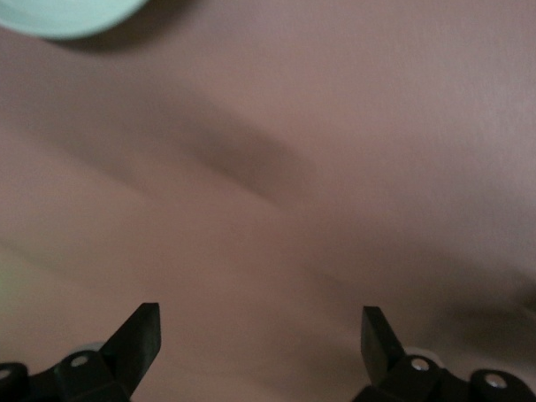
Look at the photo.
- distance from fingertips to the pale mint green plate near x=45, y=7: 231 mm
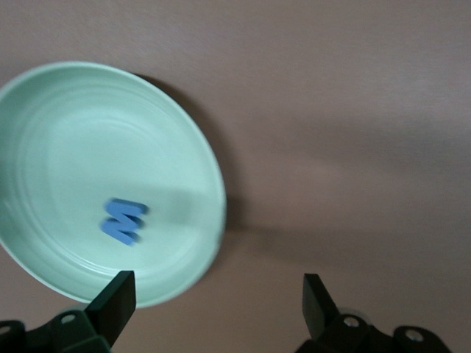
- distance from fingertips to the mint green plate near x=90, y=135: 158 mm
